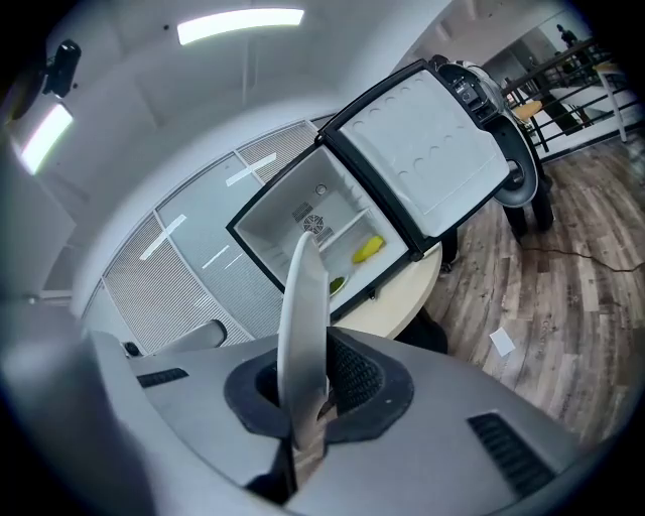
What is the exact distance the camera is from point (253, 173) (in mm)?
1504

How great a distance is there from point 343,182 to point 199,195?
167.7 centimetres

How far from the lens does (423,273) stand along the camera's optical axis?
0.376m

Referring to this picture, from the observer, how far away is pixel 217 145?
1.377 metres

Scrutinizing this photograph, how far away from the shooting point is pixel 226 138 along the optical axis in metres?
1.416

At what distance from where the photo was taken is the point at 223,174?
1399 mm

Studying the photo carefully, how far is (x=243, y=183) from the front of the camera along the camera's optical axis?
146.2 cm

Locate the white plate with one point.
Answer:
(301, 313)

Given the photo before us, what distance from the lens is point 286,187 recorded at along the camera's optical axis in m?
0.472

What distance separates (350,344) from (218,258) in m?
1.608

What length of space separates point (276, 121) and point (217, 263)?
1.983 metres

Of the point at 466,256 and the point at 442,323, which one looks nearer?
the point at 442,323

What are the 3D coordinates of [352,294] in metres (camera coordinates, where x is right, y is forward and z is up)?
(0.091, 0.479, -0.129)

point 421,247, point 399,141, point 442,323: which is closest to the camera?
point 399,141

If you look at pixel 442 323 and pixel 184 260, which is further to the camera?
pixel 184 260

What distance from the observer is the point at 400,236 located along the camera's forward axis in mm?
440

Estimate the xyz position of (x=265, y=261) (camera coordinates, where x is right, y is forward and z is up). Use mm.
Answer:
(-184, 459, -20)

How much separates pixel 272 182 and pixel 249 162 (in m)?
1.562
